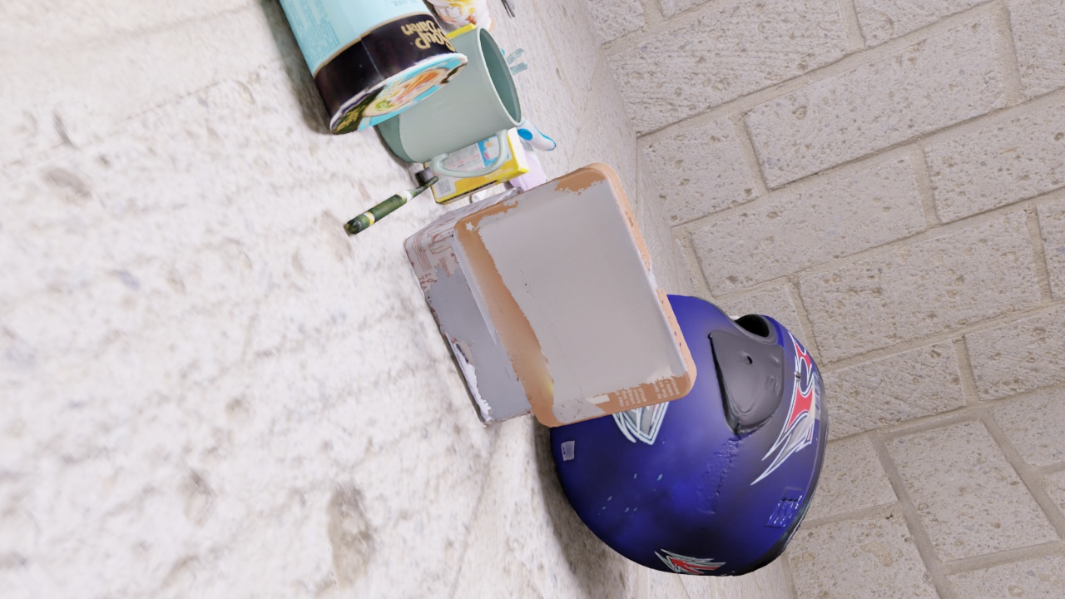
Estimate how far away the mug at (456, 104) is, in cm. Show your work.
Edge pixels: (376, 128), (511, 74)
Actual span across the line of sight ≈ 12.1 cm
Apparent span = √((511 − 376)² + (128 − 74)²) = 145 px
Focal length ≈ 760 px
Distance from the camera = focal length × actual span ÷ apparent span = 760 × 12.1 ÷ 145 = 63.4 cm
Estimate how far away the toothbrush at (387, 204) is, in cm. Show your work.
Edge pixels: (347, 234), (432, 173)
Actual span across the line of sight ≈ 8.3 cm
Apparent span = √((432 − 347)² + (234 − 173)²) = 105 px
Distance from the camera = focal length × actual span ÷ apparent span = 760 × 8.3 ÷ 105 = 60.1 cm
